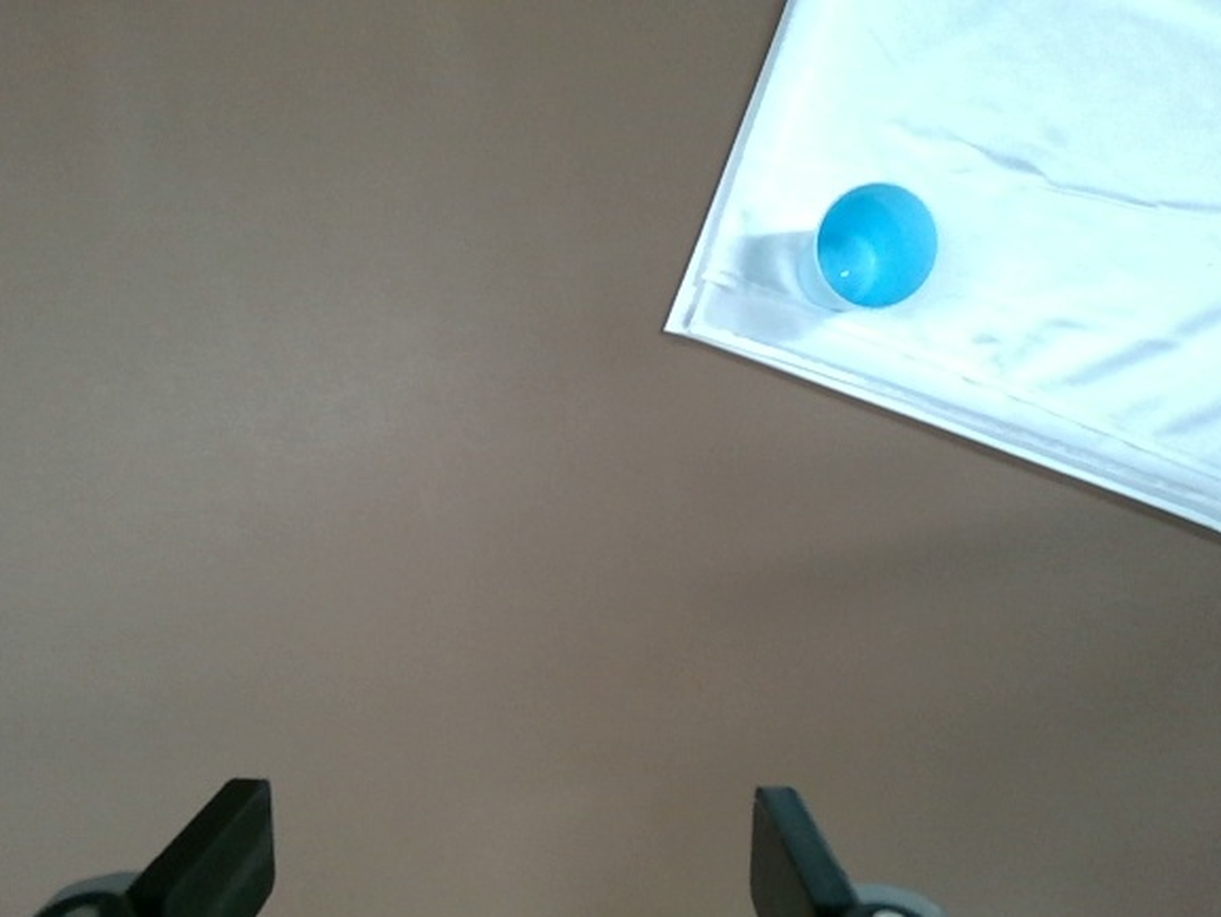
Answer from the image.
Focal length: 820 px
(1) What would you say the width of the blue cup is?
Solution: About 7.8 centimetres.
